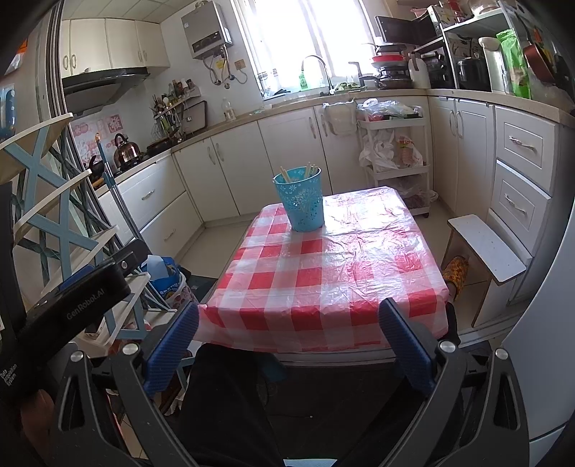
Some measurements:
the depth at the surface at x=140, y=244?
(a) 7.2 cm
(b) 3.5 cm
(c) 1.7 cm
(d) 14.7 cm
(d)

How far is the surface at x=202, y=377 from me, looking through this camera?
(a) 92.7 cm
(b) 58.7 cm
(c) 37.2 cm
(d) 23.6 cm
(c)

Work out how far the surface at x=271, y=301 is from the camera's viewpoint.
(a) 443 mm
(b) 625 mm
(a)

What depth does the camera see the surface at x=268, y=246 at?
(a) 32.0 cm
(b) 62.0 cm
(b)

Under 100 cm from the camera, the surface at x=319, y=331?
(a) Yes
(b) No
(a)

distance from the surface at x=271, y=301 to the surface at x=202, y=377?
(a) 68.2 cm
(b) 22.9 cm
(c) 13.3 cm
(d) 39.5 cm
(b)

